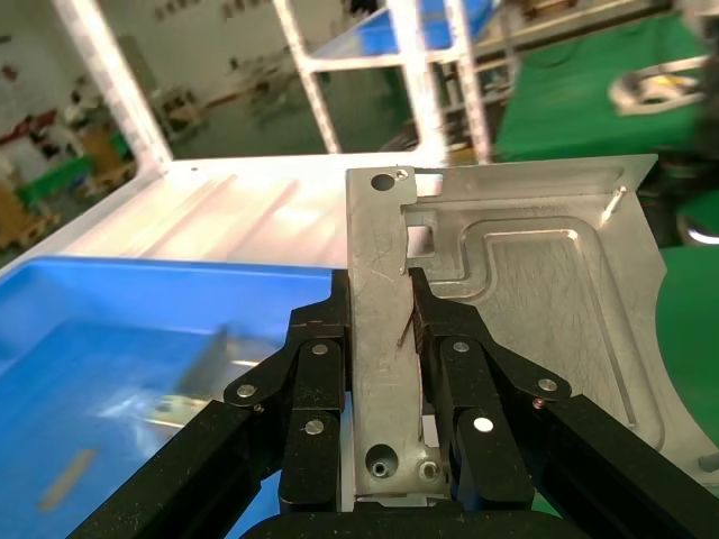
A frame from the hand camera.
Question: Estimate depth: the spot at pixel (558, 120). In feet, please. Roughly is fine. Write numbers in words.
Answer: Five feet.

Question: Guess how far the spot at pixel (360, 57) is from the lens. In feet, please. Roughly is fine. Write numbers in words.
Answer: Six feet.

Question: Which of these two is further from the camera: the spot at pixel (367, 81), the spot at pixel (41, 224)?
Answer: The spot at pixel (367, 81).

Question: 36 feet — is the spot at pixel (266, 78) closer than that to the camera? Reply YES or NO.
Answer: YES.

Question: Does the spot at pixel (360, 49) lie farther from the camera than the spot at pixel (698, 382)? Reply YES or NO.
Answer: YES.

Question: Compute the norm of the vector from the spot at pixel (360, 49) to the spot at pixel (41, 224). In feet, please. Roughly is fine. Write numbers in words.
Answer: Ten feet.

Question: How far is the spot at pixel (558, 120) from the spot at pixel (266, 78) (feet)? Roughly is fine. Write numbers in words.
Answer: Fourteen feet.

